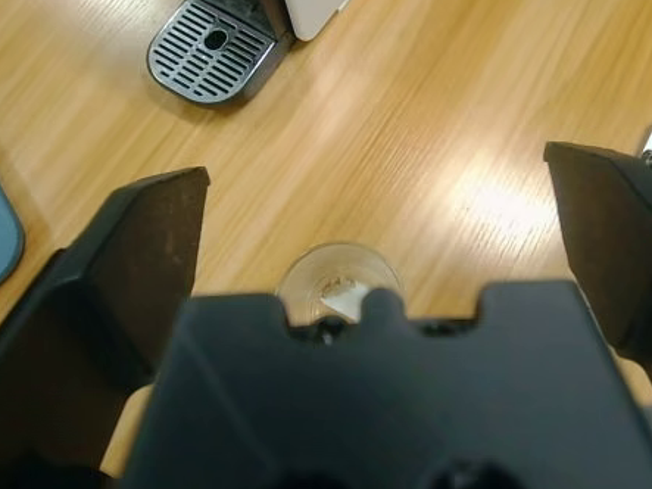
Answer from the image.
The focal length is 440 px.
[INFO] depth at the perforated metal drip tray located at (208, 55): 33.7 cm.
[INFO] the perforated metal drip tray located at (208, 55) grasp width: 8.8 cm.
